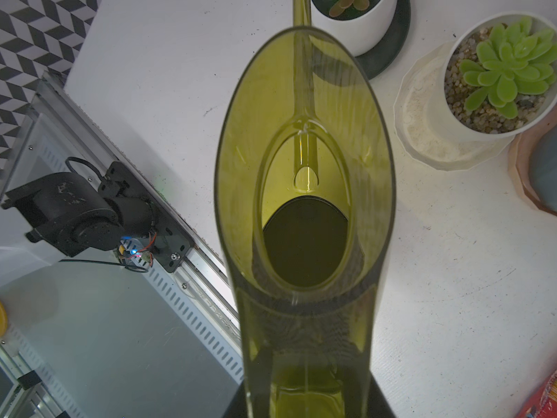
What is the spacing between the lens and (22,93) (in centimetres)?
43.7

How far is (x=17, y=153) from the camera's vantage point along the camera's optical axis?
476mm

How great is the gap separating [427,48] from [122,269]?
0.549 meters

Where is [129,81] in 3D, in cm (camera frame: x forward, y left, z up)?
(39.7, 23.8, 19.0)

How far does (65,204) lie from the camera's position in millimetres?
271

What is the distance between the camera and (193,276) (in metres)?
0.384

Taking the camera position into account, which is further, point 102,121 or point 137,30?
point 102,121

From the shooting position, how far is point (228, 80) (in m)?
0.348

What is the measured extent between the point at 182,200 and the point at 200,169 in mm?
56

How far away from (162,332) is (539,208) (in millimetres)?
552

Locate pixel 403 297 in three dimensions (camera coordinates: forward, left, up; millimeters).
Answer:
(299, -168, -111)

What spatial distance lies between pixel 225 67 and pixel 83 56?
265 millimetres

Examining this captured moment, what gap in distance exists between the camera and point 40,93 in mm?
446

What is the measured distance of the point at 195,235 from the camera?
1.241ft

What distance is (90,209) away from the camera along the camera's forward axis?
0.277 meters

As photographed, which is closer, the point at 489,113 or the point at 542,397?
the point at 489,113

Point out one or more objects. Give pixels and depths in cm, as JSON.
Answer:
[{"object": "green succulent", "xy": [507, 65], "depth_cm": 17.1}]

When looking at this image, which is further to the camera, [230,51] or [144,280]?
[144,280]
